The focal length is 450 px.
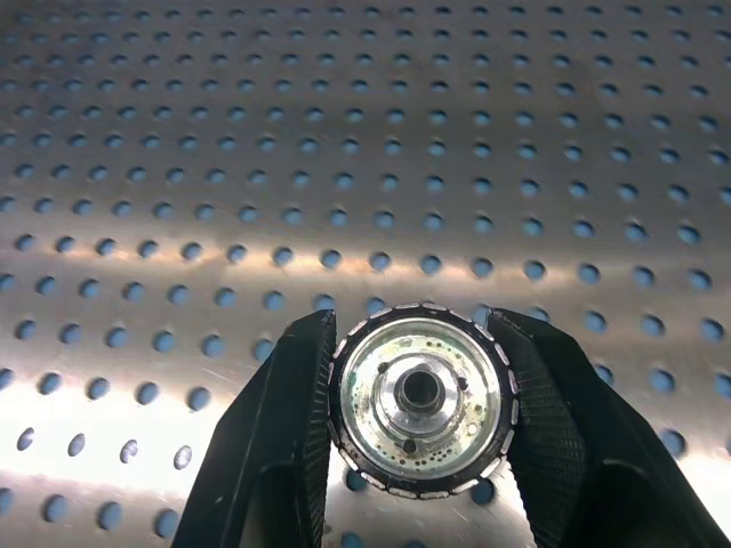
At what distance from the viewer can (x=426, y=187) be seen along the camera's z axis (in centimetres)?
18.3

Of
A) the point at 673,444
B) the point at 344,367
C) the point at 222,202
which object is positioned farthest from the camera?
the point at 222,202

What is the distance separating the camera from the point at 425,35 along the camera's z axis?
0.729ft

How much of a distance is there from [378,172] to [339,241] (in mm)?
36

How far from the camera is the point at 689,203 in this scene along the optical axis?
0.565ft

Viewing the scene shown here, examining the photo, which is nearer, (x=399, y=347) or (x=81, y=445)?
(x=399, y=347)

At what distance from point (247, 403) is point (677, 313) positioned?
0.15 metres

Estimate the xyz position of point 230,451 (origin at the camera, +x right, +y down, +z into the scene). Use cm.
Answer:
(-1.8, 2.4, 6.1)

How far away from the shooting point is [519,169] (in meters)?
0.18

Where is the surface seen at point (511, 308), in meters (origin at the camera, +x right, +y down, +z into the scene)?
(0.054, 0.013, 0.160)

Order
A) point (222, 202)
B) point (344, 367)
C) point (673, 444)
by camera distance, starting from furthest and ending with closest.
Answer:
1. point (222, 202)
2. point (673, 444)
3. point (344, 367)

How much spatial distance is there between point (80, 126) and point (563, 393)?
0.24 m

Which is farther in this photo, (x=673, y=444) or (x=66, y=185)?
(x=66, y=185)

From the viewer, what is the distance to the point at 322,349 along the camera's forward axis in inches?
3.27

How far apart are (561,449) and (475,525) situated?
3.08 inches

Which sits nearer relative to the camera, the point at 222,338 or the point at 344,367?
the point at 344,367

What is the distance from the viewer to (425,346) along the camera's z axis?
86 millimetres

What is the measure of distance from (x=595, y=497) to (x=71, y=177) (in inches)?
8.81

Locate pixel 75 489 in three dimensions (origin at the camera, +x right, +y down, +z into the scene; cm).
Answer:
(-9.0, 6.8, 14.1)

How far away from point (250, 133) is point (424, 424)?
16.4 cm

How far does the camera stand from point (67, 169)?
20.2cm

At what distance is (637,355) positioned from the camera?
150 millimetres

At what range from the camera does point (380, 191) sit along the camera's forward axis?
0.18 meters
